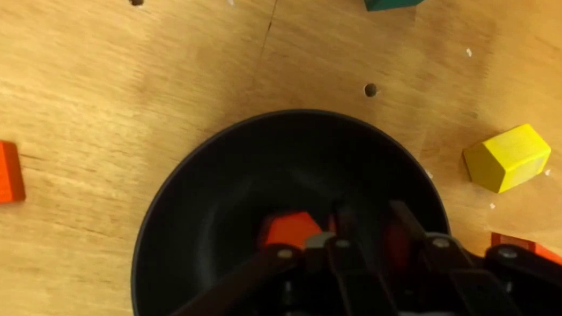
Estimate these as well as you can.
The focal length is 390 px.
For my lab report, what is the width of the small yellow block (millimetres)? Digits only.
38
